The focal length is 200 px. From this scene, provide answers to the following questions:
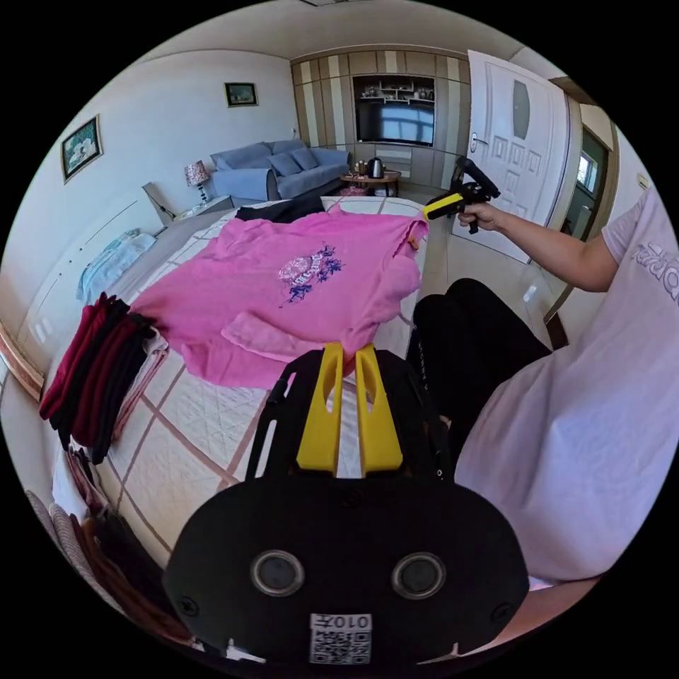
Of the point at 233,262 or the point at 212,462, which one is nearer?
the point at 212,462

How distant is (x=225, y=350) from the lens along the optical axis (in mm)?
290

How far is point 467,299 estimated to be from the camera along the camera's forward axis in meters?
0.418

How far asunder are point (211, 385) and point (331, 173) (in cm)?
283.2

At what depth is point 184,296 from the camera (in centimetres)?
38.7

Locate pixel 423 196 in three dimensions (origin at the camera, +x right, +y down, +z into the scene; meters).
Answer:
(1.207, -2.220, 2.291)

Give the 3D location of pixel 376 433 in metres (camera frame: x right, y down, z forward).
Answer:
(0.013, 0.033, 0.071)

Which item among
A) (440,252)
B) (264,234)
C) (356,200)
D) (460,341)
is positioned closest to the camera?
(460,341)

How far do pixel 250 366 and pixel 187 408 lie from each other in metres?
0.130

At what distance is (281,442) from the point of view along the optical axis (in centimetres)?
6.7

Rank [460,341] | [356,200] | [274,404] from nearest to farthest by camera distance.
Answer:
[274,404]
[460,341]
[356,200]

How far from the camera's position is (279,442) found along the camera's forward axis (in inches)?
2.62

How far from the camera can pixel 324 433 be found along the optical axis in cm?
7.1

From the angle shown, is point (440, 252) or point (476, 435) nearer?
point (476, 435)

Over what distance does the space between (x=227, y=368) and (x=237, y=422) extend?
85 millimetres

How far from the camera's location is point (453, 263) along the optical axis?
1.327 m

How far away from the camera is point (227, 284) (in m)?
0.398

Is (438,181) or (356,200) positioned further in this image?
(438,181)

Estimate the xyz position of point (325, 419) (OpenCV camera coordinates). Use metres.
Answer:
(-0.006, 0.029, 0.077)

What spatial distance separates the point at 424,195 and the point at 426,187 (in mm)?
151

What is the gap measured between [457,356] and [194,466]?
18.65 inches

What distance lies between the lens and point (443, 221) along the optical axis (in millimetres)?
1774

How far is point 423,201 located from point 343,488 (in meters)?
3.127
